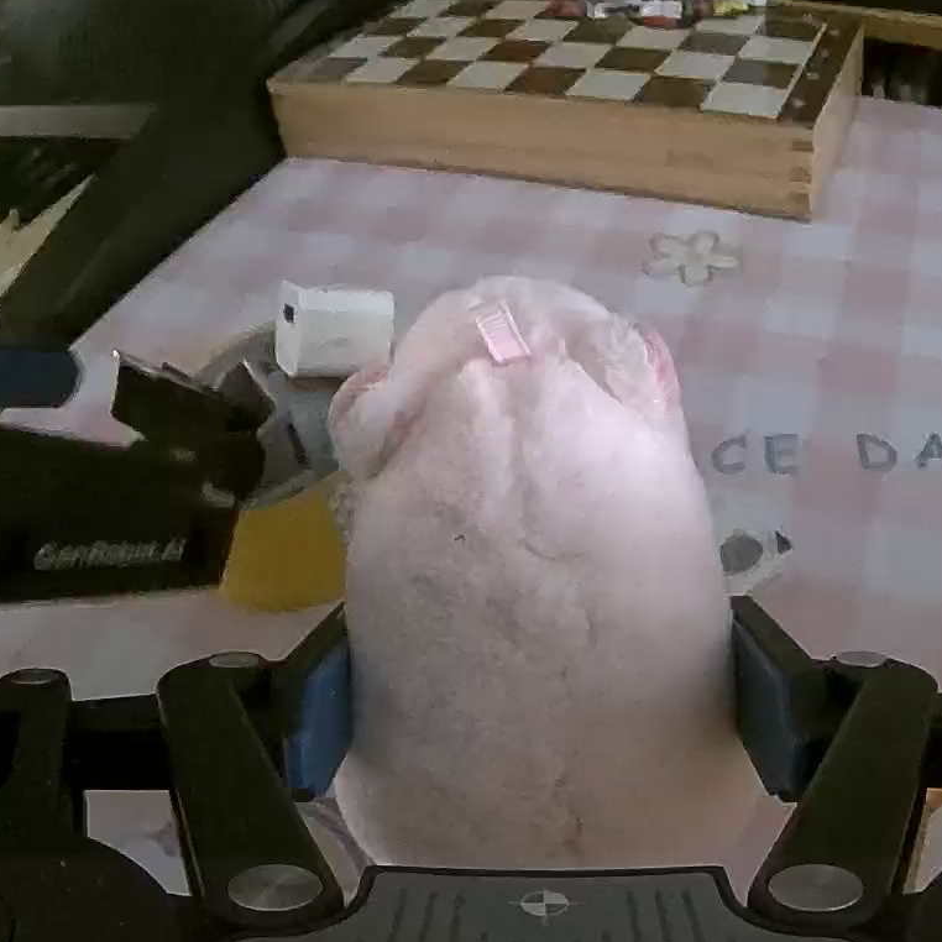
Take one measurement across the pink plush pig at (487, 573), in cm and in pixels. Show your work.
Actual size: about 4.9 cm
Opposite edges: (345, 577), (722, 568)
Size in pixels = sqrt((722 - 345)^2 + (577 - 568)^2) = 377 px
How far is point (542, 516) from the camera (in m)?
0.110
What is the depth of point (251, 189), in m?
0.466
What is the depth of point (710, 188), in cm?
38.9
